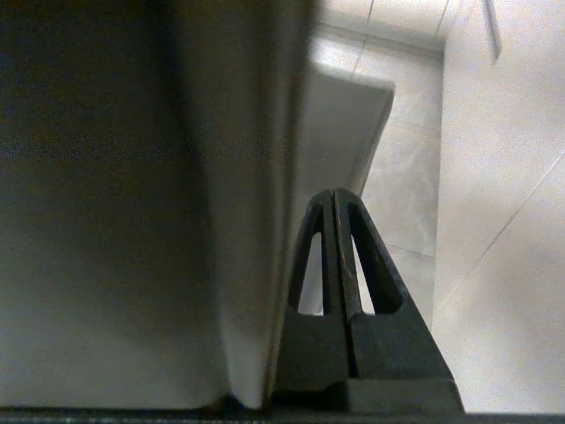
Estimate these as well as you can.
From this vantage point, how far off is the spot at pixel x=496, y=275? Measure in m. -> about 0.541 metres
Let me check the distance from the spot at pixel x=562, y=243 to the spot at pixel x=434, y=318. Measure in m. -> about 0.440 metres
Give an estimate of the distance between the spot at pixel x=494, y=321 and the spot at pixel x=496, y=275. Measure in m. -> about 0.074 metres
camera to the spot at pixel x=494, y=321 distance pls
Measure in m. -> about 0.502 metres
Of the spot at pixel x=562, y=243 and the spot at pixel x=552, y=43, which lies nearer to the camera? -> the spot at pixel x=562, y=243
